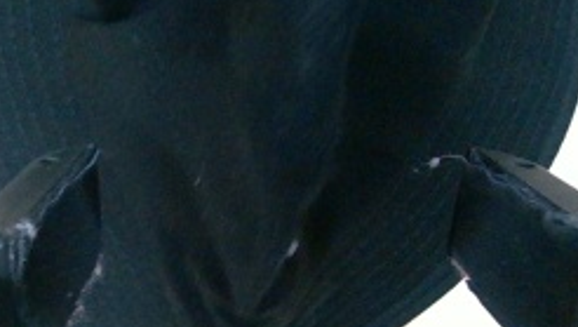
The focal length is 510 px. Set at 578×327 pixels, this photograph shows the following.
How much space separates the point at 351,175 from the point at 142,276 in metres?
0.079

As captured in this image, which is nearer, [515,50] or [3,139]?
[3,139]

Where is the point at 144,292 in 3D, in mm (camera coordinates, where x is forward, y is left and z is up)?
(165, 48, -43)

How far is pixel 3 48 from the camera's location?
0.166 metres

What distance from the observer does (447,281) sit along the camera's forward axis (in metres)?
0.193

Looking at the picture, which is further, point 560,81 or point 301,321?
point 560,81

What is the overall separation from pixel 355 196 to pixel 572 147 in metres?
0.096

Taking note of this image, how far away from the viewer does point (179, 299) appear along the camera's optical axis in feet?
0.543

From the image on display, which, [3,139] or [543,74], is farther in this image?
[543,74]

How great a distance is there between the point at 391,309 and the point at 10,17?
0.168m

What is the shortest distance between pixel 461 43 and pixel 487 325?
0.343 ft

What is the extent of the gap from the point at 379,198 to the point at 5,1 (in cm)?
14.8

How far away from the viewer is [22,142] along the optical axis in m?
0.165

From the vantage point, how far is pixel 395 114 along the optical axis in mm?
185

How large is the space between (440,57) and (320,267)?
0.277 ft

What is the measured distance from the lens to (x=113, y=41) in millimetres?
169

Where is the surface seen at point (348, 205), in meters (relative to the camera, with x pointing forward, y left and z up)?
(0.180, -0.020, -0.014)

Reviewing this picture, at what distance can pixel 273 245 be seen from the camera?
0.166 m

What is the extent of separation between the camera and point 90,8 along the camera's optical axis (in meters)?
0.170

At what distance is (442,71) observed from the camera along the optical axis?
0.188m

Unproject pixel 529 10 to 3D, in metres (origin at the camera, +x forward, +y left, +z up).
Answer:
(0.202, -0.089, 0.057)
